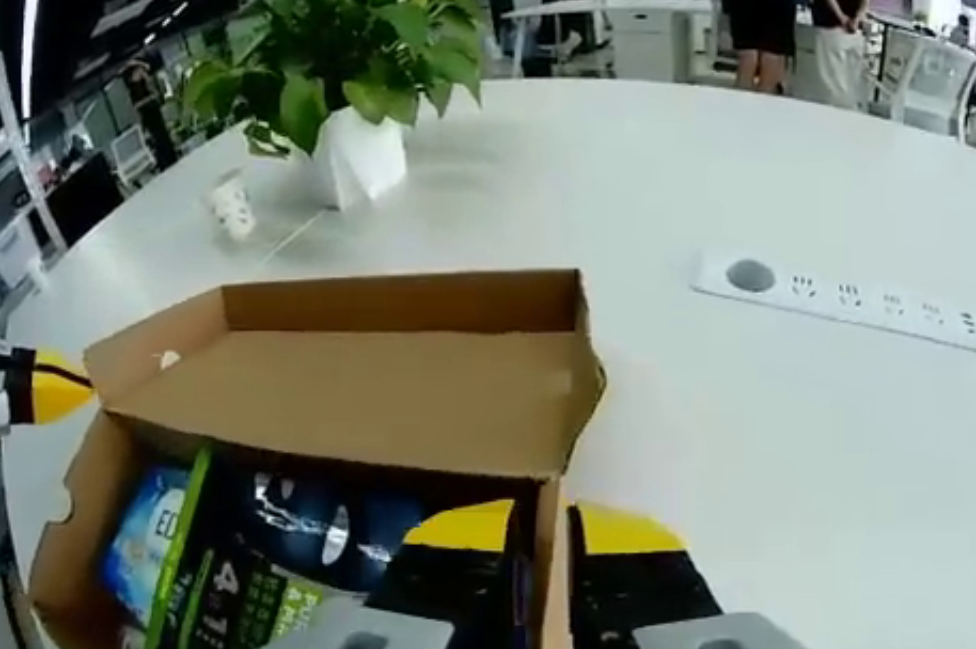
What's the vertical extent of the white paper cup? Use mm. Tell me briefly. In this pose, the height of the white paper cup is 79 mm.
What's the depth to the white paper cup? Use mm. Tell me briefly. The white paper cup lies at roughly 481 mm from the camera.
